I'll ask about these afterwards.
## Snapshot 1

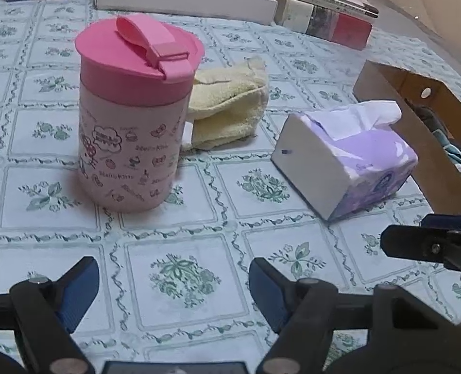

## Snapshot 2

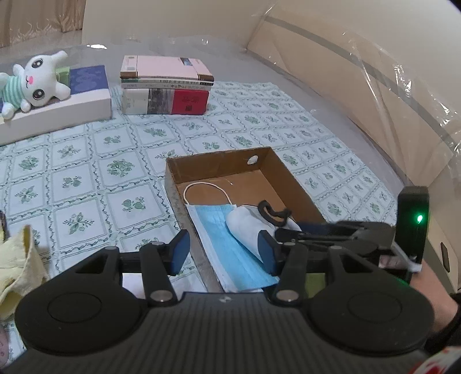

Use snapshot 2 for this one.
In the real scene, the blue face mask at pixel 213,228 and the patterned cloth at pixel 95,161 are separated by 253 millimetres, point to point.
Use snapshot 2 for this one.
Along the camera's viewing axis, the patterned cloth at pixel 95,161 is 352 millimetres out.
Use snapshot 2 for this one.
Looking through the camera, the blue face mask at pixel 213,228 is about 319 millimetres away.
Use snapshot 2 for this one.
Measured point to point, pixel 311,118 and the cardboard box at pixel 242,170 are 550 millimetres apart.
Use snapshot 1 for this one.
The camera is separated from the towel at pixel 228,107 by 353 millimetres.
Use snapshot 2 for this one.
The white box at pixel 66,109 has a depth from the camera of 356 millimetres.
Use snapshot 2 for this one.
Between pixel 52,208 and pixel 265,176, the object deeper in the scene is pixel 265,176.
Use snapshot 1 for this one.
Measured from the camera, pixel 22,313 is 71 millimetres away.
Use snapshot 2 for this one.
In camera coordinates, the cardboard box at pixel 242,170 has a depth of 431 millimetres.
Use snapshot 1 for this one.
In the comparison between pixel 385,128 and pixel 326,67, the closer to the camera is pixel 385,128.
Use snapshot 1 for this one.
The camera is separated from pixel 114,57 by 207 millimetres.
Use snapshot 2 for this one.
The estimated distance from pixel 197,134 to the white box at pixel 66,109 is 316 millimetres.
